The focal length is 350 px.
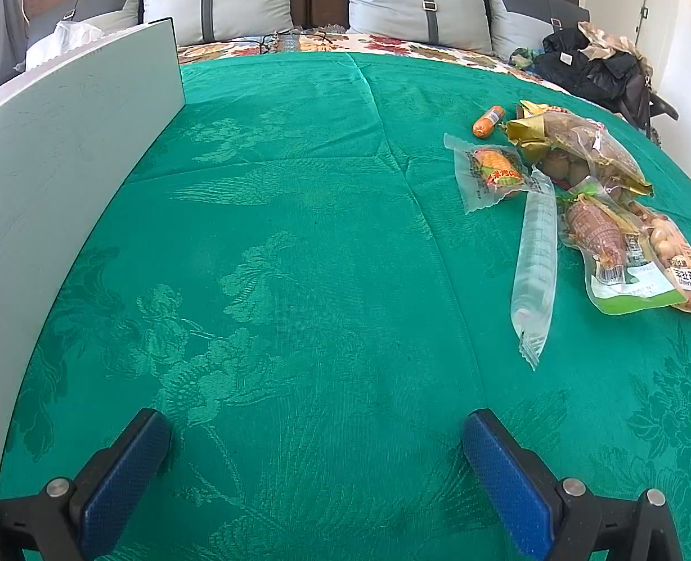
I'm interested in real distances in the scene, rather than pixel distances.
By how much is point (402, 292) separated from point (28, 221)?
17.9cm

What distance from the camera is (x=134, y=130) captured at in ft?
0.683

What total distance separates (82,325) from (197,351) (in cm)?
6.4

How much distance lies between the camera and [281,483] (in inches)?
3.73

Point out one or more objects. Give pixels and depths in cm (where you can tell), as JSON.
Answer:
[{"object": "gold bag", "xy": [579, 149], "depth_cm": 20.0}, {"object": "tall grey board", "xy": [0, 241]}, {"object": "long clear pack", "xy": [534, 258]}, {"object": "small orange sausage", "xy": [488, 122], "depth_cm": 27.2}, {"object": "green bedspread", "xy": [287, 264], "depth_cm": 15.7}, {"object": "corn pack", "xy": [492, 174], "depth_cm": 20.1}]

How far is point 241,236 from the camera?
167mm

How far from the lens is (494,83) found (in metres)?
0.441

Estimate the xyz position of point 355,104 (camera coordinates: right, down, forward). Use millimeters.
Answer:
(12, -166, 297)

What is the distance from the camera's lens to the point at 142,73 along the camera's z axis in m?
0.202

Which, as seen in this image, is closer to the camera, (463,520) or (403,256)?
(463,520)

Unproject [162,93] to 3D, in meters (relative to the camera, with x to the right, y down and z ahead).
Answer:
(-0.156, -0.172, 0.244)

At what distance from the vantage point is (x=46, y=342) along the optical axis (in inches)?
4.61

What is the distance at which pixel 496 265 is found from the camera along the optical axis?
0.166 m

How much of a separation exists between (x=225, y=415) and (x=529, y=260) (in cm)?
14.8

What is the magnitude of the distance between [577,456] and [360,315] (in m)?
0.109

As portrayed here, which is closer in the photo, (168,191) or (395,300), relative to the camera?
(395,300)

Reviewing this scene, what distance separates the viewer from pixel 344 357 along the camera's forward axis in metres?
0.127

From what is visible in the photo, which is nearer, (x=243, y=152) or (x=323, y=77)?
(x=243, y=152)
